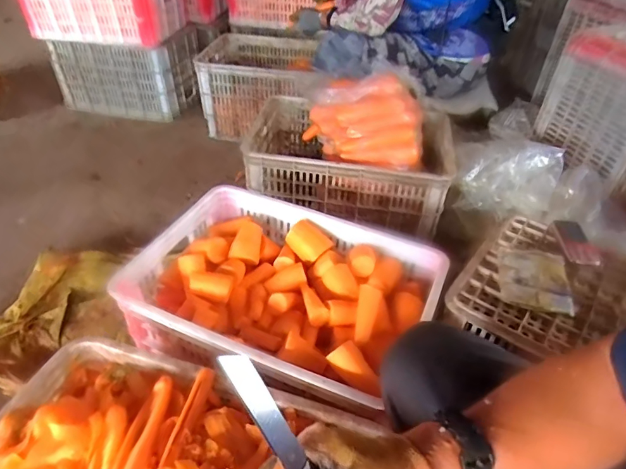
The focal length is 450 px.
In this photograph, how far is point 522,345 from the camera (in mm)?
697

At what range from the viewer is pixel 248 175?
113.5 cm

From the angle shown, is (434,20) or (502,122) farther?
(502,122)

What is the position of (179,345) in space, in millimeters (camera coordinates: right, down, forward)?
(-232, 194, 779)

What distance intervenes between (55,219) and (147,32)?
75.4cm

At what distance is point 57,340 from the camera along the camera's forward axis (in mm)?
1007

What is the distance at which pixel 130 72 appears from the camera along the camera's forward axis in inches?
69.16

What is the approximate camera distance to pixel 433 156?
1.264 meters

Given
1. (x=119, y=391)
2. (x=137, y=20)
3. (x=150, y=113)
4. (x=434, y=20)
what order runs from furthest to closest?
(x=150, y=113) → (x=137, y=20) → (x=434, y=20) → (x=119, y=391)

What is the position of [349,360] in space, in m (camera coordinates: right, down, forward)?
(0.053, 0.184, 0.648)

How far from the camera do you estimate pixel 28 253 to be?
1247 mm

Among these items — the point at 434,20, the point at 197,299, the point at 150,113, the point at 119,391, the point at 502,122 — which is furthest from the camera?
the point at 150,113

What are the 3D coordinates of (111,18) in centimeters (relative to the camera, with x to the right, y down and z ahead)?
(-70.8, -75.9, 161.1)

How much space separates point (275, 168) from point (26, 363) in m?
0.682

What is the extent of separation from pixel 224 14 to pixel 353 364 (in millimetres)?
1894

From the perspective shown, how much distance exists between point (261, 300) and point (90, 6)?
1389 millimetres

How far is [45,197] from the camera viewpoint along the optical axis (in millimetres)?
1425

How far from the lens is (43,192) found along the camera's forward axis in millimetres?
1440

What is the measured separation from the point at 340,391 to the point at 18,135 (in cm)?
181.7

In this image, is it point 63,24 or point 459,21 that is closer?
point 459,21

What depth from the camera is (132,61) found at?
171.5cm

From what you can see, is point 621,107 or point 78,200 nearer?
point 621,107

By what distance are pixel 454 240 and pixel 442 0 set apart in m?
0.681
